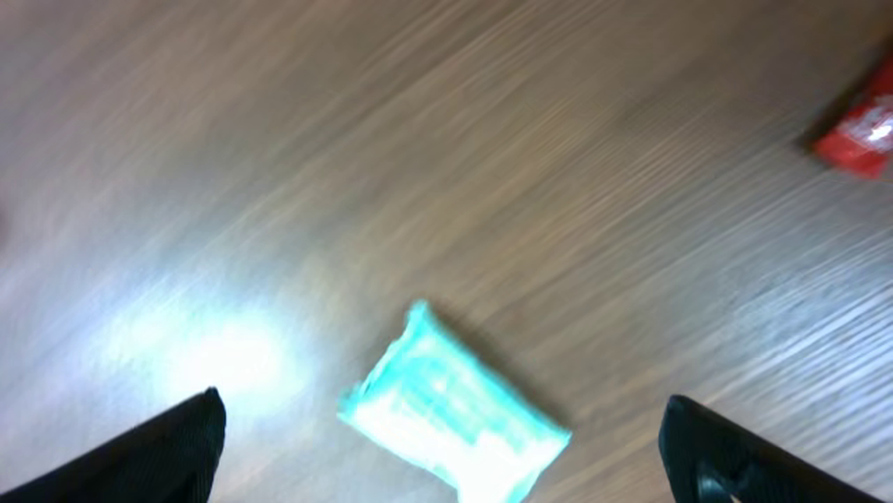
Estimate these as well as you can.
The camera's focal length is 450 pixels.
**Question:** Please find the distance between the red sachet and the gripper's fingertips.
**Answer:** 27.9 centimetres.

